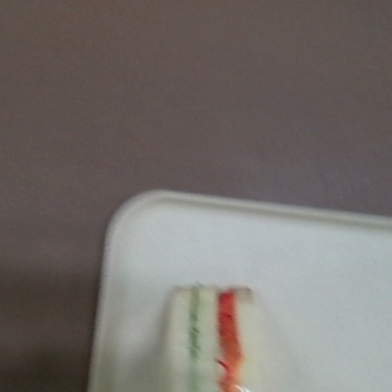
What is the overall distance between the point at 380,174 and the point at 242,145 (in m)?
0.089

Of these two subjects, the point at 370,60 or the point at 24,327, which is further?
the point at 370,60

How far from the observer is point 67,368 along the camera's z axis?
0.314 meters

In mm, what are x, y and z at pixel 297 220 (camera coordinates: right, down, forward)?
(63, 16, 331)

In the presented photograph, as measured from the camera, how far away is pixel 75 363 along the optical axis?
0.314m

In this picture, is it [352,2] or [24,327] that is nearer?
[24,327]

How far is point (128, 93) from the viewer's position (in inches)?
13.08

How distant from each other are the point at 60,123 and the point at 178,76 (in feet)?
0.265

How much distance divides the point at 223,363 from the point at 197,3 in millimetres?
225

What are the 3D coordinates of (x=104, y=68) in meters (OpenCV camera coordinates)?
(-0.059, -0.081, 0.333)

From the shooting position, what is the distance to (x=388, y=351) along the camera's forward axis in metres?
0.328

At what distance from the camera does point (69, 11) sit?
335 millimetres

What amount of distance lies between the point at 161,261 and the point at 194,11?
0.161m

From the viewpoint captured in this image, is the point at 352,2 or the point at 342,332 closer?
the point at 342,332

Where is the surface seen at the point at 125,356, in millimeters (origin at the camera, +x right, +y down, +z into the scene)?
(-44, 101, 314)

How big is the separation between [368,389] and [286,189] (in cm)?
13.6

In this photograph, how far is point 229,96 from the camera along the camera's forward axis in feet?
1.105

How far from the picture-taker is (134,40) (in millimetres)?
336

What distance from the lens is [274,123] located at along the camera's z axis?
337mm

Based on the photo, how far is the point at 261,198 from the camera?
0.332 m

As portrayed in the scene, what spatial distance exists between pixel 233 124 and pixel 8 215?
0.154 m
